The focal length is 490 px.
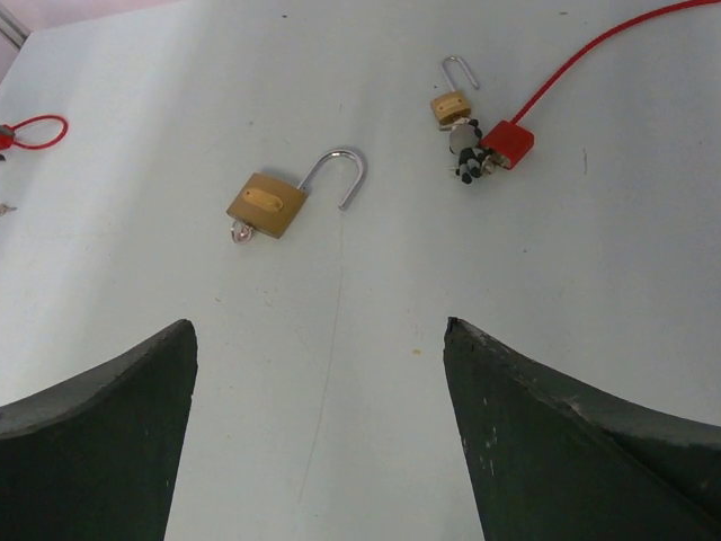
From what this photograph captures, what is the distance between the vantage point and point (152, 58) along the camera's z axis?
2.125 ft

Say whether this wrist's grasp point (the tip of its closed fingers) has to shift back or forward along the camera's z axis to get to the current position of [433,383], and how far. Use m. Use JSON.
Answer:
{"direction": "forward", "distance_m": 0.213}

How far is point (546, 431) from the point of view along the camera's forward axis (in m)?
0.084

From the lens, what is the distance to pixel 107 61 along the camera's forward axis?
0.677m

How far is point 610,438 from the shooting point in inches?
2.63

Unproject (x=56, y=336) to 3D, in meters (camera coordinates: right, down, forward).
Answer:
(-0.319, 0.069, 0.480)

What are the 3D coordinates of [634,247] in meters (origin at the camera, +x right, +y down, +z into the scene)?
(0.198, -0.017, 0.367)

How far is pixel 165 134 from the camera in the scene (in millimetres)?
569

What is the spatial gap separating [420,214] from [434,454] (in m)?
0.196

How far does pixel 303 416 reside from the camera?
0.377 m

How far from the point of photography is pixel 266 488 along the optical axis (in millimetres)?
361

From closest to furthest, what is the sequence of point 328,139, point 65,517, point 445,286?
1. point 65,517
2. point 445,286
3. point 328,139

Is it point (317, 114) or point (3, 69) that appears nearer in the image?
point (317, 114)

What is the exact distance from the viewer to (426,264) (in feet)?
1.327

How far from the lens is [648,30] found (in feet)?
1.456

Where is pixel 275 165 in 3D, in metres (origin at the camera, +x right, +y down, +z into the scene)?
(-0.089, -0.109, 0.497)

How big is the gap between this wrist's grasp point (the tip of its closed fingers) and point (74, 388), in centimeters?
7.5

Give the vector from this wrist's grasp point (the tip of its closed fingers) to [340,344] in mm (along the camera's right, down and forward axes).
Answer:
(-4, 42, 246)

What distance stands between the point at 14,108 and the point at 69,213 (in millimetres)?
291

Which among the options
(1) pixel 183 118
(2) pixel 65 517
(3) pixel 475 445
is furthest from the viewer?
(1) pixel 183 118

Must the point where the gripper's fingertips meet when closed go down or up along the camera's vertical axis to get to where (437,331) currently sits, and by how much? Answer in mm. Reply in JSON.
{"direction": "down", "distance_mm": 29}

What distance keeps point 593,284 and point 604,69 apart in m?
0.206

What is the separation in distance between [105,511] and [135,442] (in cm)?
1.5

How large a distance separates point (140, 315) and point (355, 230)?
0.229 metres

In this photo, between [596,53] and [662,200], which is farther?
[596,53]

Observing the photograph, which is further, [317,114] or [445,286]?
[317,114]

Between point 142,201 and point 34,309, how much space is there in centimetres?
16.9
